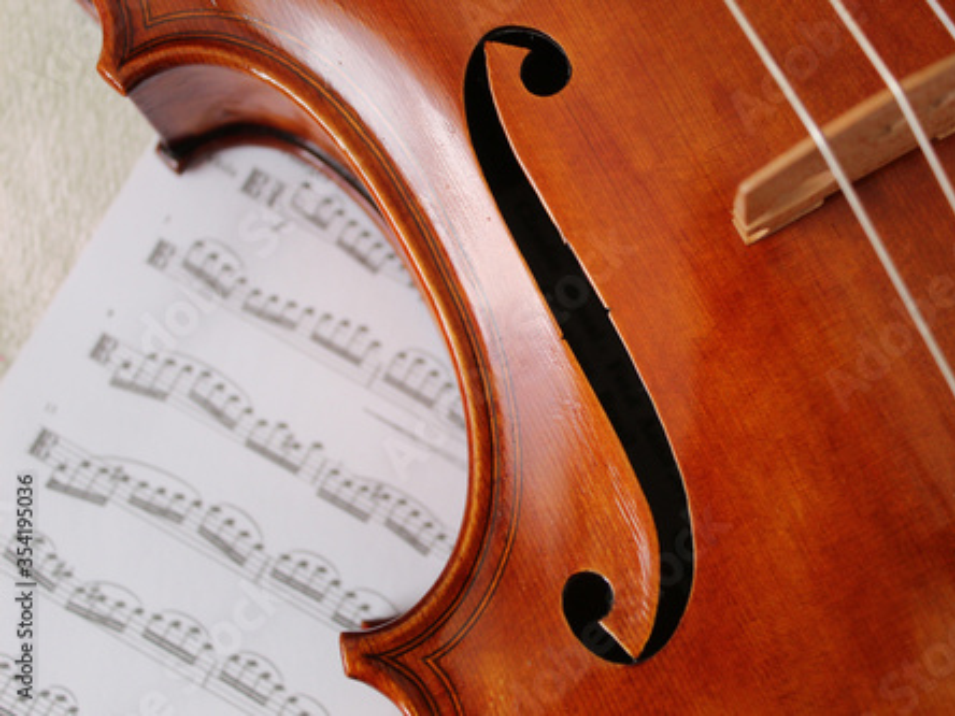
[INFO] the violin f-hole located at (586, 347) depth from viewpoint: 154 millimeters
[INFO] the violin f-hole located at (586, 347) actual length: 79 millimeters
